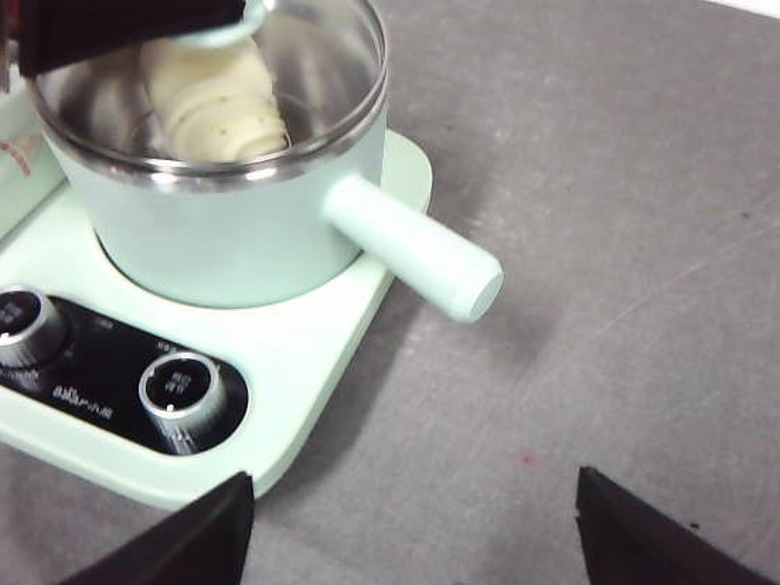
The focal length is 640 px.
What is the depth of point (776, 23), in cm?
61.0
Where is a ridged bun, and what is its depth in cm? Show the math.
Location: (221, 99)
Edge pixels: (155, 113), (272, 79)
Size in the image = √((272 − 155)² + (113 − 79)²) = 122 px
Real size ≈ 5.9 cm
Depth = focal length × real size ÷ size in the image = 640 × 5.9 ÷ 122 = 31.0 cm
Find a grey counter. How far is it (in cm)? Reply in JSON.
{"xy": [658, 285], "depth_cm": 41.9}
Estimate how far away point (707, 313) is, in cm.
40.9
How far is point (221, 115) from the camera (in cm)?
29.0
